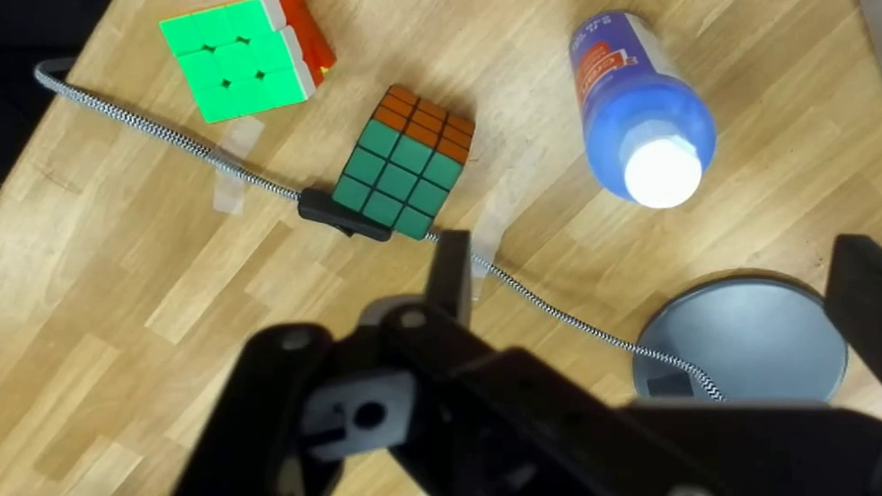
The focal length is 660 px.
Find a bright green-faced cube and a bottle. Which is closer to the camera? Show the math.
Bright green-faced cube: pixel (238, 54), depth ≈ 32.2 cm
Bottle: pixel (649, 128), depth ≈ 23.3 cm
Compare the depths: 23.3 < 32.2
Closer to the camera: bottle
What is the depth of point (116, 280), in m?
0.449
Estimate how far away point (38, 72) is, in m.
0.397
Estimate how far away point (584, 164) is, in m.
0.402
